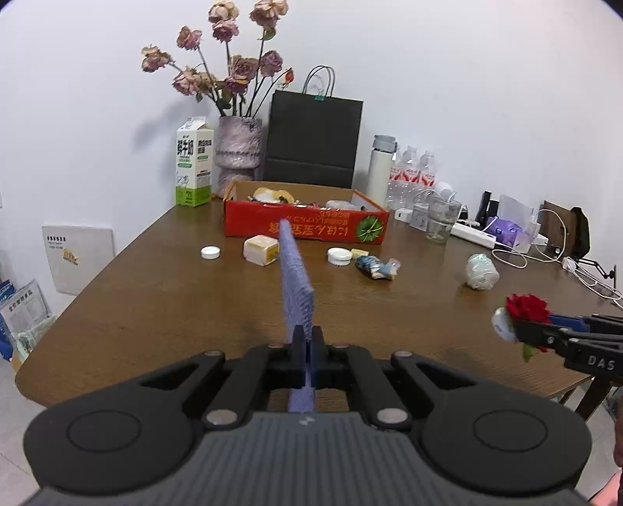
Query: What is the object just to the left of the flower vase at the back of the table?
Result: A white and green carton
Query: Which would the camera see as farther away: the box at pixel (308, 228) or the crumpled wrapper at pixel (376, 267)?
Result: the box
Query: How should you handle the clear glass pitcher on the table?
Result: Grip it gently but securely and set it down softly, because glass can crack or break.
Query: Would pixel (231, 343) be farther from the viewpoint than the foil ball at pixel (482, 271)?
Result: no
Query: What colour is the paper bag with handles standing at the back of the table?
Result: The paper bag is black.
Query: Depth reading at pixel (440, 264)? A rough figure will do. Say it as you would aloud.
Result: fifty-four centimetres
